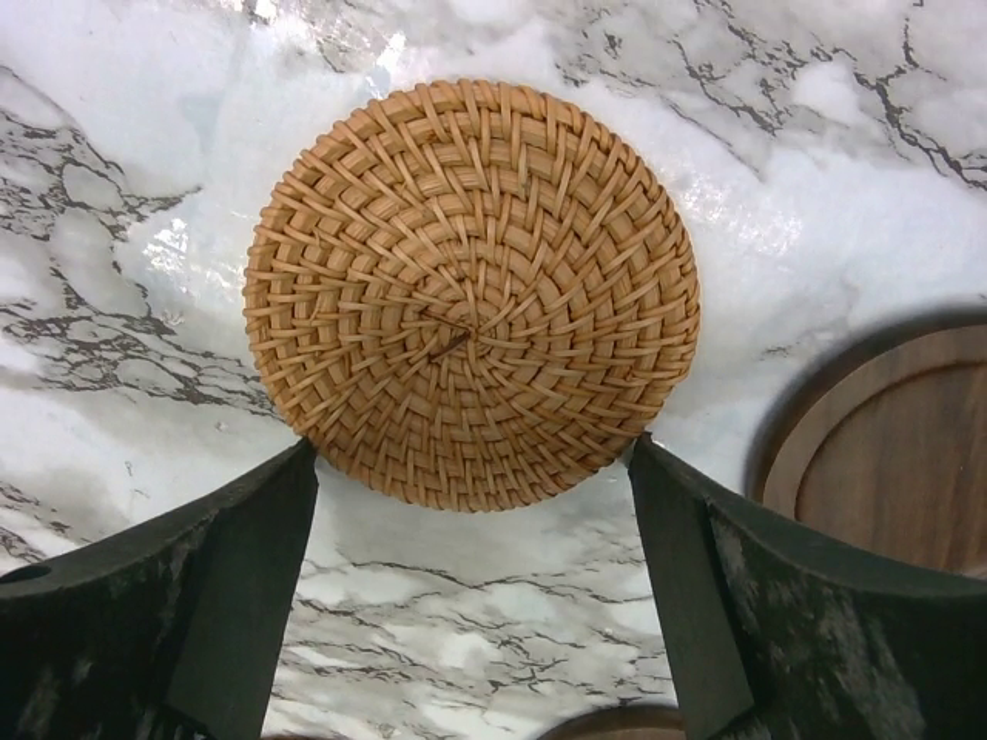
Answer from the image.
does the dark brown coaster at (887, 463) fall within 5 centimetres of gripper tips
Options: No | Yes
No
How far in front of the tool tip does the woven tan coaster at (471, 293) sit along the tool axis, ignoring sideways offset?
16 millimetres.
